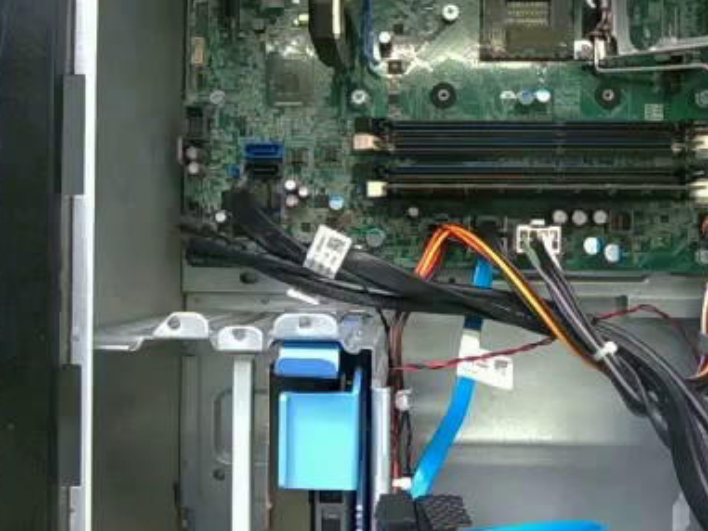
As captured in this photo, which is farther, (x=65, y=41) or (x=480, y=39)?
(x=480, y=39)

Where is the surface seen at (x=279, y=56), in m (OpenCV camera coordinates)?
(-0.034, -0.097, 0.340)

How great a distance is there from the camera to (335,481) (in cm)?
20.0

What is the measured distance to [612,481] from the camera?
35.0 centimetres

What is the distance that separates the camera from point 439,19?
33.6 centimetres

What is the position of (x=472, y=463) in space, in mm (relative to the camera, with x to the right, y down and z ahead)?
(57, 94, 354)

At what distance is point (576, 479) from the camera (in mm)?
351

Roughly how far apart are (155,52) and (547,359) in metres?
0.224

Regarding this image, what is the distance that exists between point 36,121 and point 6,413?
75 millimetres

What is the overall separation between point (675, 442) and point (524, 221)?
11.3 cm

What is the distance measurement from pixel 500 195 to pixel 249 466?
175mm

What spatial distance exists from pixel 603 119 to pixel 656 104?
2.5 cm

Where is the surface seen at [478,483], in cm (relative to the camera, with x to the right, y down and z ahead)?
(5.9, 10.4, 35.3)

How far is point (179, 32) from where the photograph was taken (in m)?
0.339

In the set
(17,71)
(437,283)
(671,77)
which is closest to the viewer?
(17,71)

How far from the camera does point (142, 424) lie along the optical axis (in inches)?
11.90

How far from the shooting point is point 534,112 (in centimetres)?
33.2

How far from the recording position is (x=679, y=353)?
33.5cm

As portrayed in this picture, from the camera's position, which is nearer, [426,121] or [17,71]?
[17,71]

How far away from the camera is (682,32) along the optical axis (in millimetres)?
325

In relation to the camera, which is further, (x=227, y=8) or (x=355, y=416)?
(x=227, y=8)

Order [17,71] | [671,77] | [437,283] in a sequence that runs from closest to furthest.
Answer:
[17,71] < [437,283] < [671,77]

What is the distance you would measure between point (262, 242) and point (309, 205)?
5.3cm
